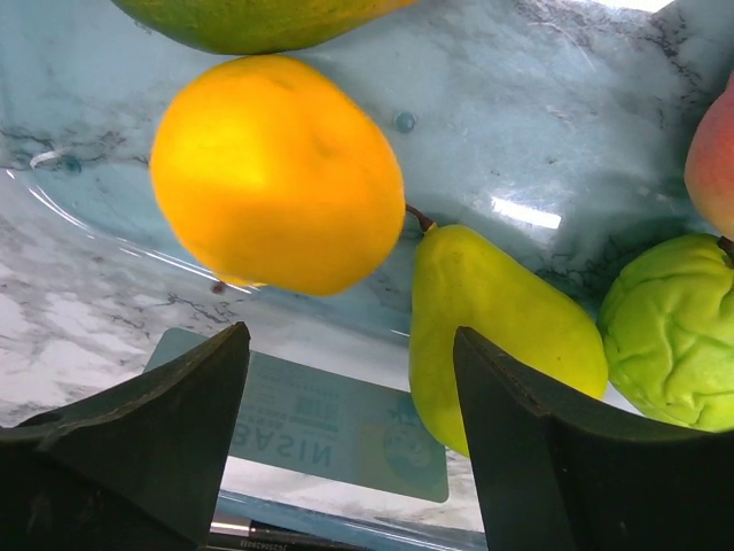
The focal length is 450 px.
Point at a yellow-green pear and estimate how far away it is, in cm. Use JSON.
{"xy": [493, 327], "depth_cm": 15.0}
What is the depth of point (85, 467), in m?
0.064
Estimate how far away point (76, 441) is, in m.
0.063
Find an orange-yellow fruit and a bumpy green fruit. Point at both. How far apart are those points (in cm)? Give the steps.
Orange-yellow fruit: pixel (275, 172), depth ≈ 11.5 cm
Bumpy green fruit: pixel (671, 327), depth ≈ 14.5 cm
Gap across the image ≈ 13.0 cm
Depth gap = 14.5 - 11.5 = 3.0 cm
Total distance = √(gap across the image² + depth gap²) = √(13.0² + 3.0²) = 13.3 cm
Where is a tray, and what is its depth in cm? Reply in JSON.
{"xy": [551, 126], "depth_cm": 16.4}
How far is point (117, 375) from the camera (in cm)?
23.9
